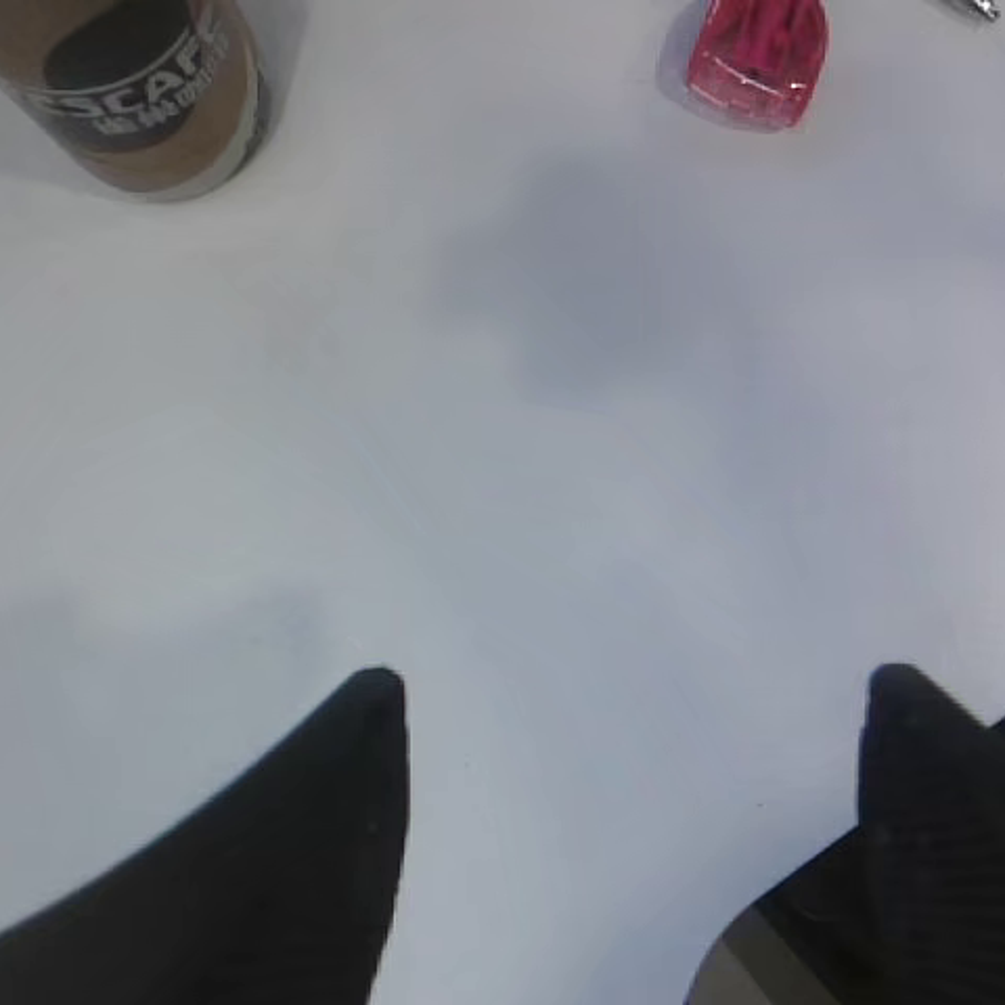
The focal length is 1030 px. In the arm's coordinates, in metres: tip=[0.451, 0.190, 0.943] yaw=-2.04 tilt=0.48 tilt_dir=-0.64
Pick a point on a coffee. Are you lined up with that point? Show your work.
Coffee: at (147, 88)
Where the gripper would land: (571, 645)
Gap right in the picture ≈ -0.099 m
Gap up in the picture ≈ 0.127 m
Picture right, in the arm's axes = (cos(yaw), sin(yaw)) = (cos(-2.04), sin(-2.04)) = (-0.452, -0.892)
Picture up, in the arm's axes = (-sin(yaw), cos(yaw)) = (0.892, -0.452)
Move = gap right * picture right + gap up * picture up = -0.099 * (-0.452, -0.892) + 0.127 * (0.892, -0.452) = (0.158, 0.031) m
Goal = tip + move = (0.451, 0.190) + (0.158, 0.031) = (0.609, 0.221) m
Length of the move = sqrt(0.158^2 + 0.031^2) = 0.161 m
Lined up (within 0.02 m)? 0.161 >= 0.02, so no
